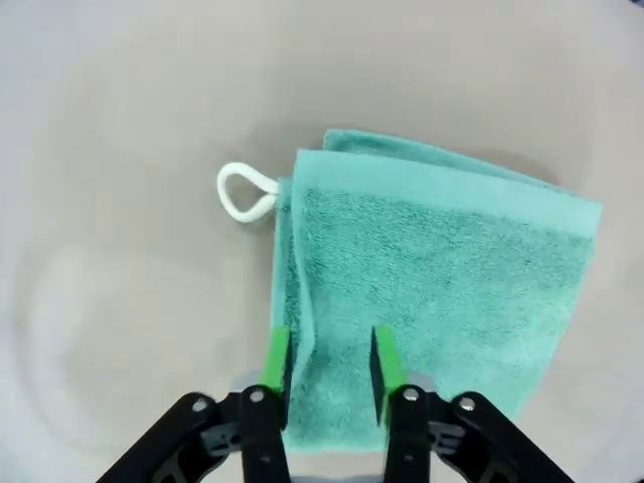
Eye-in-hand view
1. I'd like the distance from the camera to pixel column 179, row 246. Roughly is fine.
19 centimeters, roughly.
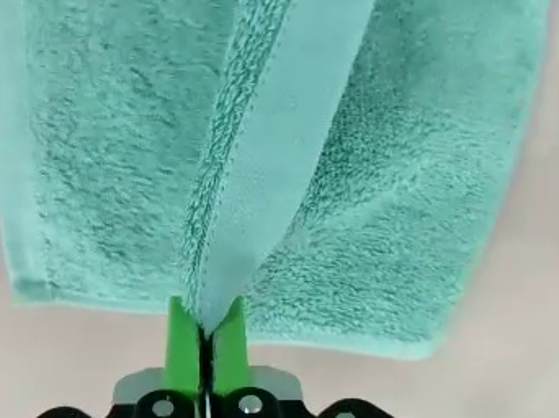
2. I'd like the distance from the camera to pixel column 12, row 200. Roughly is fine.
21 centimeters, roughly.
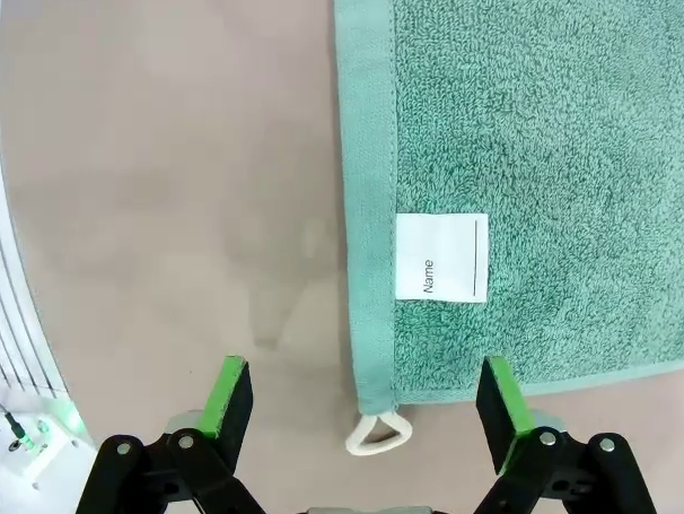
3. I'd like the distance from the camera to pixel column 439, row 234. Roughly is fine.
14 centimeters, roughly.
